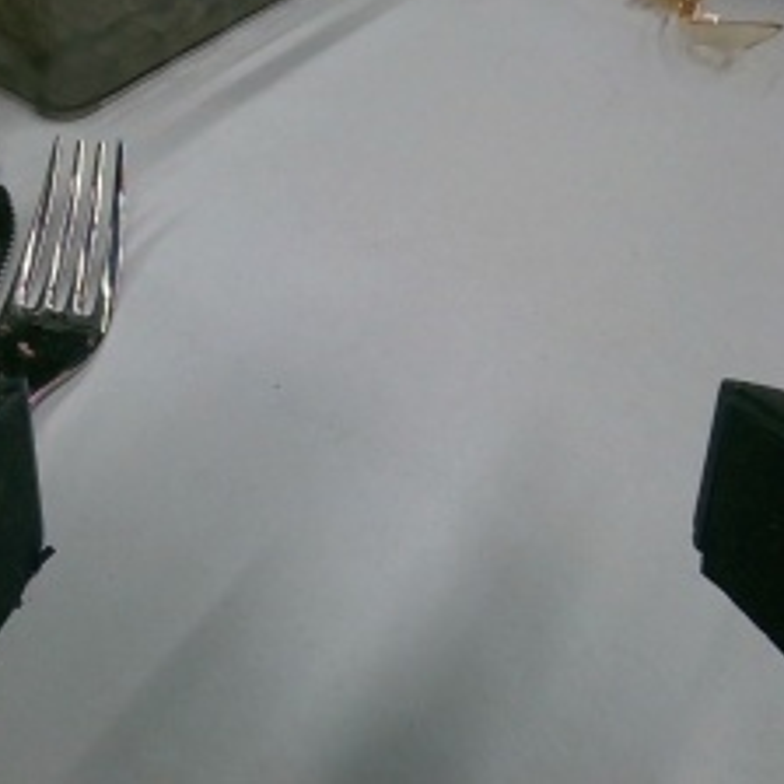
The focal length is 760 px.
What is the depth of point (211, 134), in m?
0.22
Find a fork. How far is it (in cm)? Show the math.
Pixel: (68, 260)
Edges: (23, 249), (114, 277)
Apparent size = sqrt((114 - 23)^2 + (277 - 249)^2) = 95 px
Actual size: about 2.3 cm
Depth = focal length * actual size / apparent size = 760 * 2.3 / 95 = 18.4 cm
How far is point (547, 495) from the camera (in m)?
0.15
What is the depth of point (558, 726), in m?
0.12
